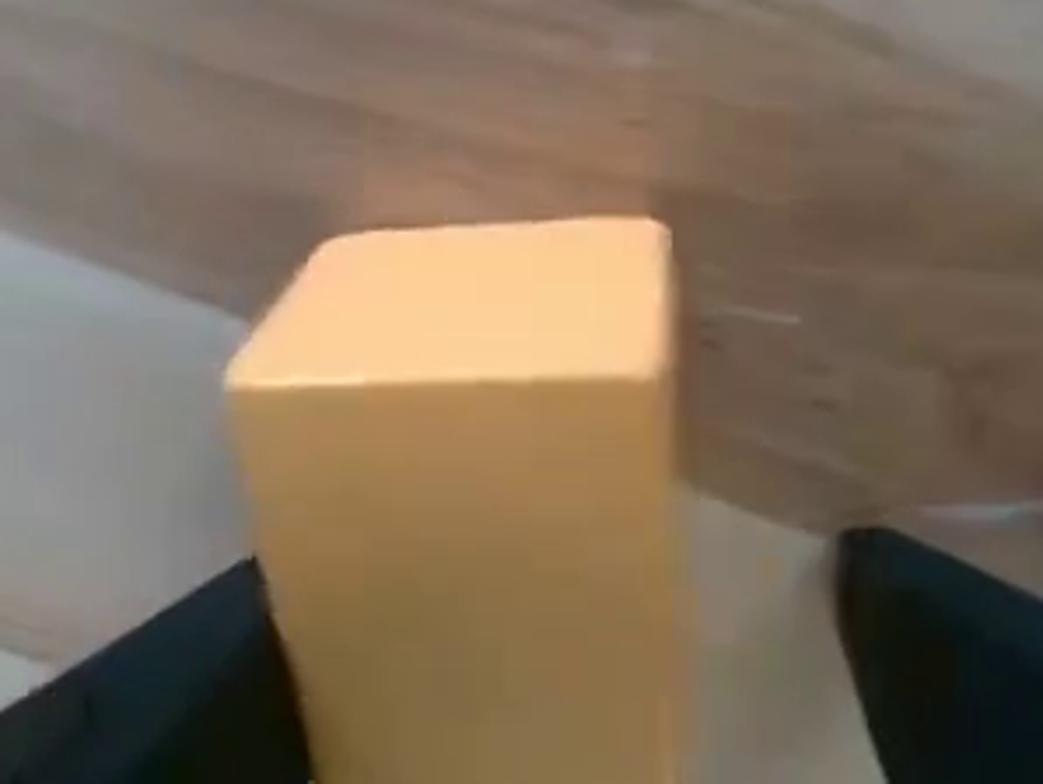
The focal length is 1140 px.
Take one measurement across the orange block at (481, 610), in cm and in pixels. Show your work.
Real size ~ 3.0 cm
Edge pixels: (277, 620), (679, 602)
Size in pixels = sqrt((679 - 277)**2 + (620 - 602)**2) = 402 px
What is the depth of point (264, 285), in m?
0.105
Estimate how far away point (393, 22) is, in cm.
9.3
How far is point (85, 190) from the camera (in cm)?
10.4
